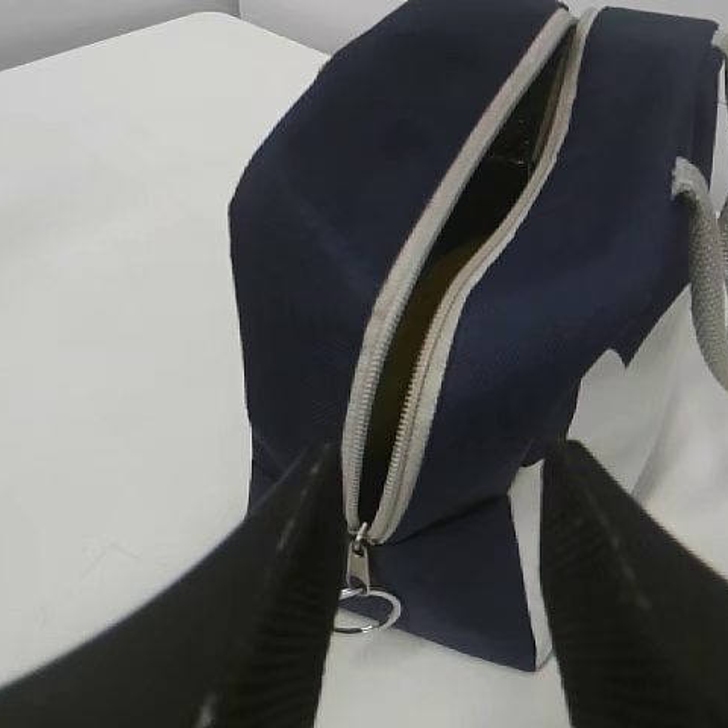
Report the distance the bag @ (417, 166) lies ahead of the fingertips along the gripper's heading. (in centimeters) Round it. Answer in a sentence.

The approach depth from the fingertips to the bag @ (417, 166) is about 13 cm.

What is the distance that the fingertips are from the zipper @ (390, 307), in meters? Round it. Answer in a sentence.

From the fingertips, the distance to the zipper @ (390, 307) comes to 0.09 m.

